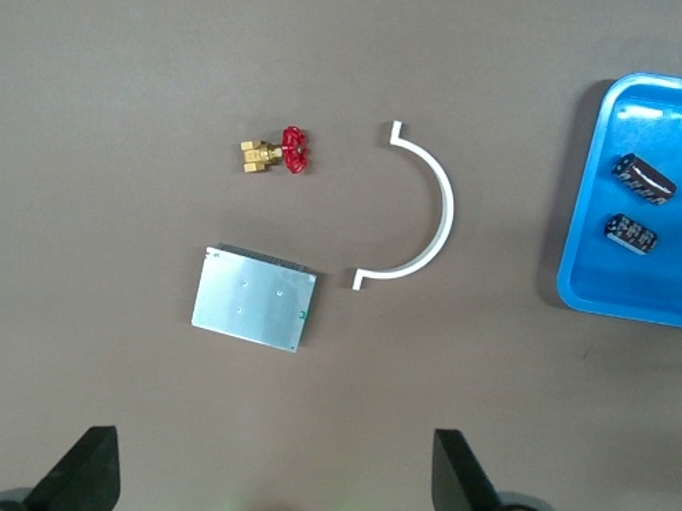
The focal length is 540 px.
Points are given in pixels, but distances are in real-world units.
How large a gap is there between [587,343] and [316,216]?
365mm

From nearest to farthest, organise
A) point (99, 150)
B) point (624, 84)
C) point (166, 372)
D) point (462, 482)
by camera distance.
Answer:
1. point (462, 482)
2. point (624, 84)
3. point (99, 150)
4. point (166, 372)

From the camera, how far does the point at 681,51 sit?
59.7 centimetres

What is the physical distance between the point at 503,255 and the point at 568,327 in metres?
0.122

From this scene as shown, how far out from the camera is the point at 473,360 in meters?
0.672

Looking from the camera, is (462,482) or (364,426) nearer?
(462,482)

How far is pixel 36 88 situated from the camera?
1.985 feet

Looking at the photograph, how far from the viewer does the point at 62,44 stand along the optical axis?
595mm

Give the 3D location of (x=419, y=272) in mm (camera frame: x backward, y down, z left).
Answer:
(-649, 20, -93)

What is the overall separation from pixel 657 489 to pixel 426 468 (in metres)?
0.297

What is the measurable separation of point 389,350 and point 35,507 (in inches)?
22.71

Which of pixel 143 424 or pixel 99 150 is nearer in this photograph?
pixel 99 150

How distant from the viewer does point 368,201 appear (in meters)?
0.632

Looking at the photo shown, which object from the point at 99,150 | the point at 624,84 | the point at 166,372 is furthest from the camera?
the point at 166,372

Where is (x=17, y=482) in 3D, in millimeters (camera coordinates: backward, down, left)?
(-714, 318, 453)

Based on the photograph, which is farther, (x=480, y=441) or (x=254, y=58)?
(x=480, y=441)

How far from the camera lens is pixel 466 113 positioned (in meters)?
0.611

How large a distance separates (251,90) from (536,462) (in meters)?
0.585

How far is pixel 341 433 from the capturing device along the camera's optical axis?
69.4 centimetres

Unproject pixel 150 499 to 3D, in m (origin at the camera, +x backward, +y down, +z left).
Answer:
(-0.717, 0.336, 0.262)

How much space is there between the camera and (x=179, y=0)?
585 mm

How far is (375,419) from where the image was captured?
68.9cm

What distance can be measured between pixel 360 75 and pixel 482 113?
145 mm
